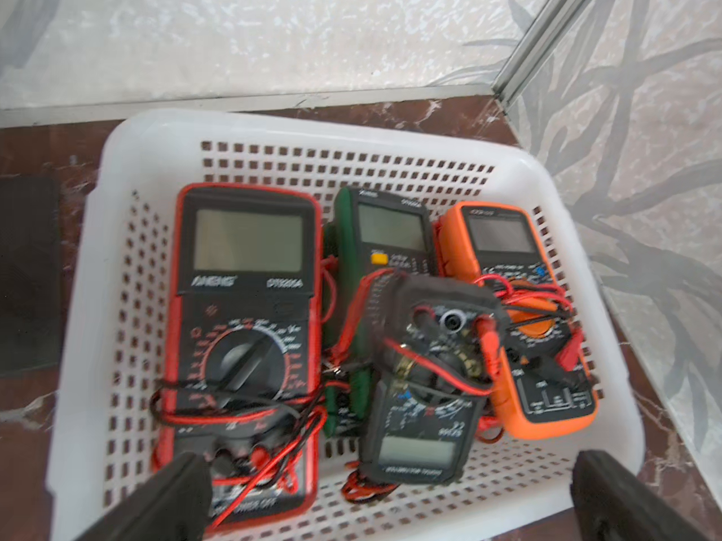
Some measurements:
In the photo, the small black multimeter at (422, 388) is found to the right of the gripper.
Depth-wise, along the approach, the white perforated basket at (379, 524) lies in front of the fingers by 6.3 cm.
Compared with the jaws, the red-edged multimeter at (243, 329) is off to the left.
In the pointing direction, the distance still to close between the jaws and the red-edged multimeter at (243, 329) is 12.0 cm.
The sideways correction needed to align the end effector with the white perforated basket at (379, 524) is 0.6 cm left.
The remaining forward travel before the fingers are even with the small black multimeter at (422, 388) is 8.9 cm.
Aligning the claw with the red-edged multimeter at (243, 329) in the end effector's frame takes 8.6 cm left and 4.9 cm down.
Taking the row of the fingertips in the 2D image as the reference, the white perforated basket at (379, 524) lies below it.
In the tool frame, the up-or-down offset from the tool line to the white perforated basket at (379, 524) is 13.2 cm down.
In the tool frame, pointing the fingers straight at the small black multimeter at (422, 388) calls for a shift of 1.8 cm right and 6.3 cm down.
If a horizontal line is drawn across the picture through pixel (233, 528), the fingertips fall above it.
